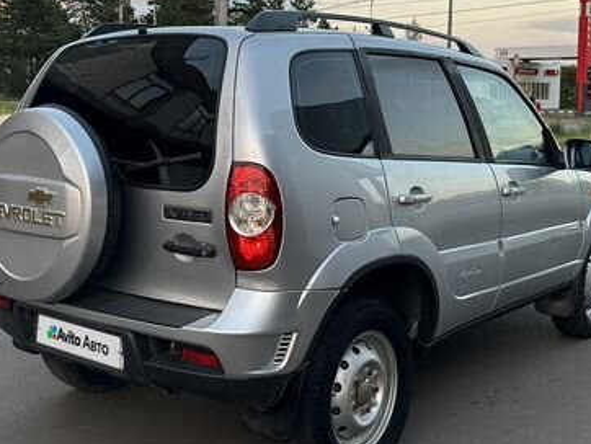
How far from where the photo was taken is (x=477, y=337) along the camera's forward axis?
537cm

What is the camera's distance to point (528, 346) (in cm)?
522

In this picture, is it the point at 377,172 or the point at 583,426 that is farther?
the point at 583,426

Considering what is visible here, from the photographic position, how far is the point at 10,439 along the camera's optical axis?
3781 millimetres

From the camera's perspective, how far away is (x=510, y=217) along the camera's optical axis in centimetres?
419

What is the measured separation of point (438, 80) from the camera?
3.98 m

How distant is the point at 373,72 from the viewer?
3.56 m

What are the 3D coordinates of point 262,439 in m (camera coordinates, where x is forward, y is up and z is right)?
(3.84, -1.00, -0.16)

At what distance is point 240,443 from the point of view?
3.80 meters

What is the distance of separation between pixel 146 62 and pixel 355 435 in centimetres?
178

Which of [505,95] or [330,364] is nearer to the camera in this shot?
[330,364]

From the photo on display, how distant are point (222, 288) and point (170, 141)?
0.61 metres

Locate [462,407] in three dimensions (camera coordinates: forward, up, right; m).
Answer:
(4.25, -0.93, 0.85)

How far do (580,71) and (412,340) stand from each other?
2898 cm

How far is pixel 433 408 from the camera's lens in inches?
166

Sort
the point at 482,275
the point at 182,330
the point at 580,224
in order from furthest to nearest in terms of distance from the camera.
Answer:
the point at 580,224, the point at 482,275, the point at 182,330

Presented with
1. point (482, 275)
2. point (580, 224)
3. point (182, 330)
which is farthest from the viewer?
point (580, 224)

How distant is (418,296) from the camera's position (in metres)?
3.68

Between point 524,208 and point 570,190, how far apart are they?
625 mm

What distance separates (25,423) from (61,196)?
1.42m

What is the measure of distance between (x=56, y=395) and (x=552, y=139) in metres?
3.10

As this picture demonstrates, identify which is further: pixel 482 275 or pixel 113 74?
pixel 482 275

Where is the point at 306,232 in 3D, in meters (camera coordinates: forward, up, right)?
(2.98, -0.04, 0.04)
